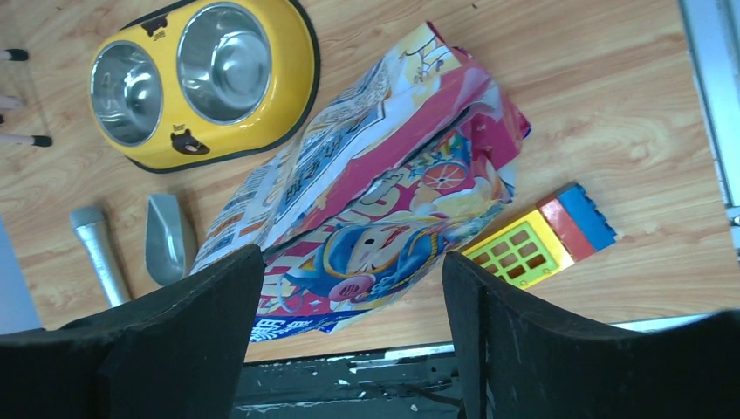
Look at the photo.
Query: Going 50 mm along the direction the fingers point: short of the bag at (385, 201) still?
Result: Nope.
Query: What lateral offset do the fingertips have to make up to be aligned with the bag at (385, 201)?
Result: Right 0.015 m.
